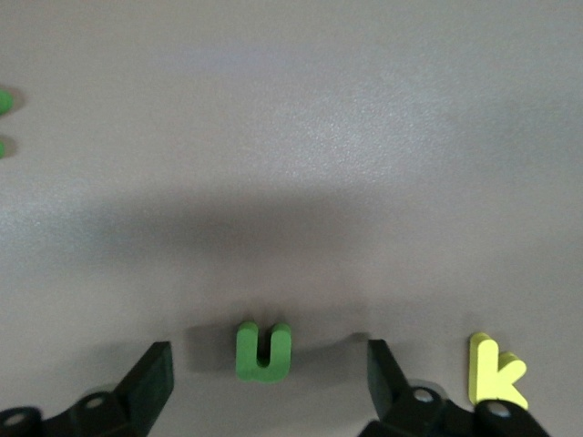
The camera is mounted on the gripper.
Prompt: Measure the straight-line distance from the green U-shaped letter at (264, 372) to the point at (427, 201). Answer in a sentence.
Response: Taking depth into account, the green U-shaped letter at (264, 372) and the point at (427, 201) are 10.0 centimeters apart.

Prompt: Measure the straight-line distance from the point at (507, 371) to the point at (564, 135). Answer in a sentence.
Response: Taking depth into account, the point at (507, 371) and the point at (564, 135) are 10.2 centimeters apart.

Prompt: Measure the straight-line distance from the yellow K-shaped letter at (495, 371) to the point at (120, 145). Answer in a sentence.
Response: Taking depth into account, the yellow K-shaped letter at (495, 371) and the point at (120, 145) are 18.5 centimeters apart.

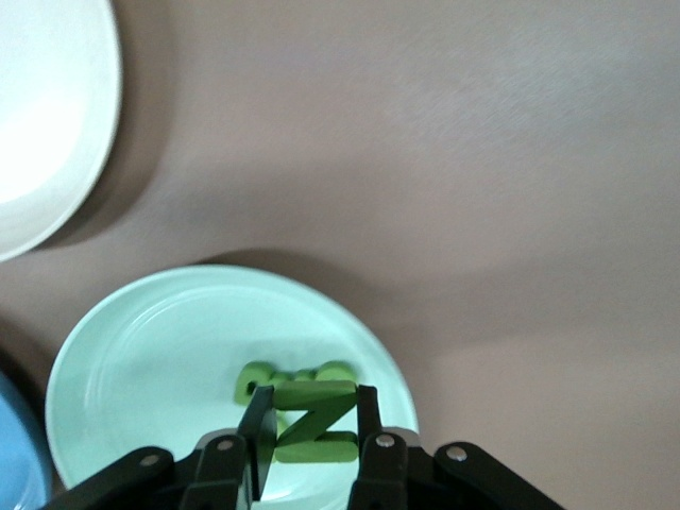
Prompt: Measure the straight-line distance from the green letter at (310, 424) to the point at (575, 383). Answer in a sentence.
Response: Taking depth into account, the green letter at (310, 424) and the point at (575, 383) are 16.5 centimeters apart.

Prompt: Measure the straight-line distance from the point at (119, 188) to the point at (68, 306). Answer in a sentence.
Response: Taking depth into account, the point at (119, 188) and the point at (68, 306) are 7.9 centimeters apart.

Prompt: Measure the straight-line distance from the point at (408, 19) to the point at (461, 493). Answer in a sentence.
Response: Taking depth into account, the point at (408, 19) and the point at (461, 493) are 19.2 centimeters apart.

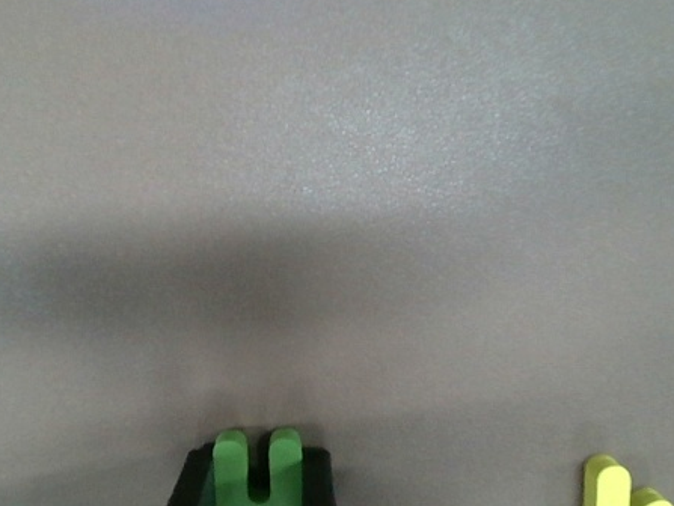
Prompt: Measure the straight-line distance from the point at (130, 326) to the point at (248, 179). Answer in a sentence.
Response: Taking depth into account, the point at (130, 326) and the point at (248, 179) are 4.9 centimeters apart.

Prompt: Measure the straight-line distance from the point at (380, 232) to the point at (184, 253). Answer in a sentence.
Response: Taking depth into account, the point at (380, 232) and the point at (184, 253) are 5.1 centimeters apart.

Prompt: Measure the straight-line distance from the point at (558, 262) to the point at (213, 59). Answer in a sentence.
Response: Taking depth into account, the point at (558, 262) and the point at (213, 59) are 10.3 centimeters apart.

